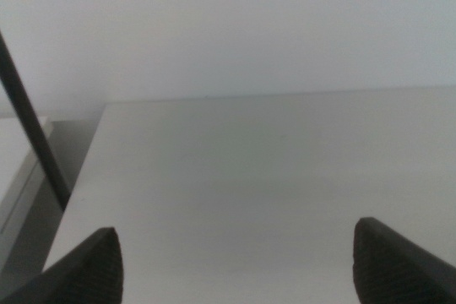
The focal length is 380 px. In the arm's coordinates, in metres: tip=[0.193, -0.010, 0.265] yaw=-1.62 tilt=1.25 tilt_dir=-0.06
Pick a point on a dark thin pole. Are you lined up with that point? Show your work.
Dark thin pole: pixel (18, 105)
Where the gripper would land if lowered straight down: below the image
Gap right in the image: about -0.214 m
Gap up in the image: about 0.262 m
Image right, in the arm's axes = (cos(yaw), sin(yaw)) = (cos(-1.62), sin(-1.62)) = (-0.049, -0.999)
Image up, in the arm's axes = (-sin(yaw), cos(yaw)) = (0.999, -0.049)
Move = gap right * image right + gap up * image up = -0.214 * (-0.049, -0.999) + 0.262 * (0.999, -0.049) = (0.272, 0.201) m
Target = tip + move = (0.193, -0.010) + (0.272, 0.201) = (0.465, 0.191) m
Length of the move = sqrt(0.272^2 + 0.201^2) = 0.338 m
Lined up (within 0.02 m)? 0.338 >= 0.02, so no
